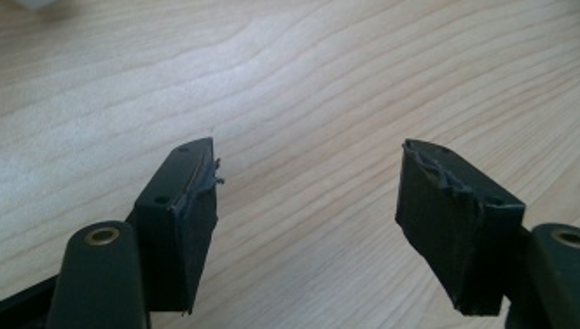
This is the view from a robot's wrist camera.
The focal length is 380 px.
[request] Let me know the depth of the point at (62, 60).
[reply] 108 mm
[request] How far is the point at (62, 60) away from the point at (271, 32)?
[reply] 71 mm
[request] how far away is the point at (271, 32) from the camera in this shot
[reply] 140 mm
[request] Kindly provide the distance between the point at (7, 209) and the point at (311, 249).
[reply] 92 mm
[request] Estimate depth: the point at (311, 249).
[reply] 132 mm
